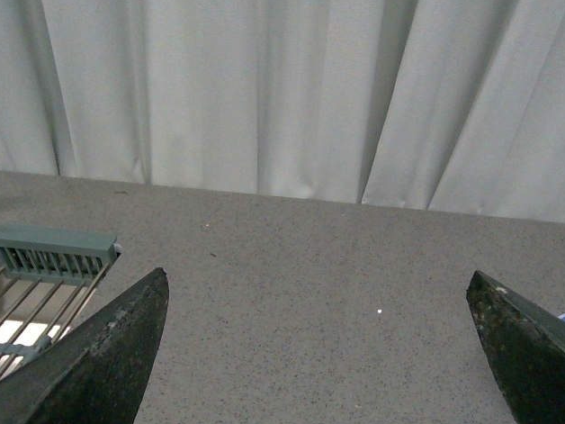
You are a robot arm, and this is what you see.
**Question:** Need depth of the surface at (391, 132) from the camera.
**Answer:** about 57.9 centimeters

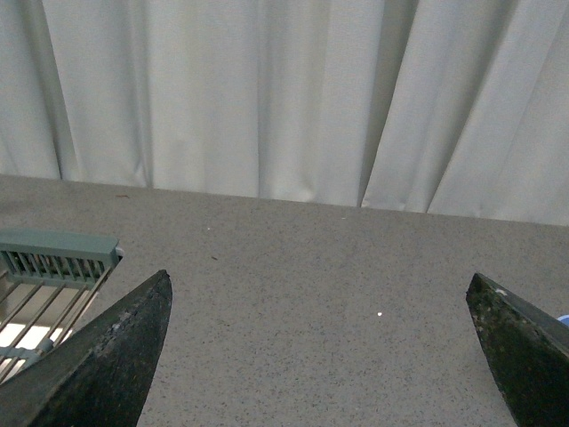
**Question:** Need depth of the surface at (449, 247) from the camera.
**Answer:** about 58.8 centimeters

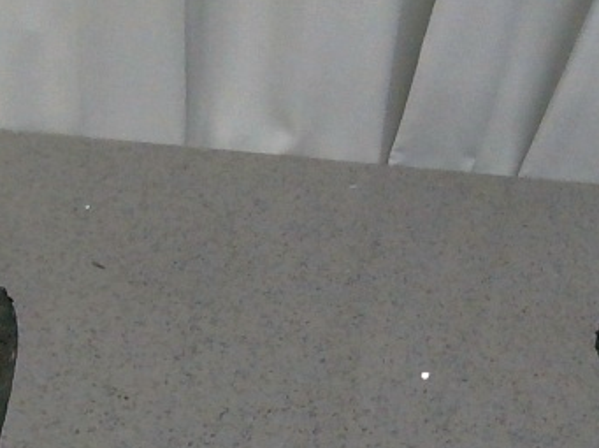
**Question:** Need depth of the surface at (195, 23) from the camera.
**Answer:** about 61.1 centimeters

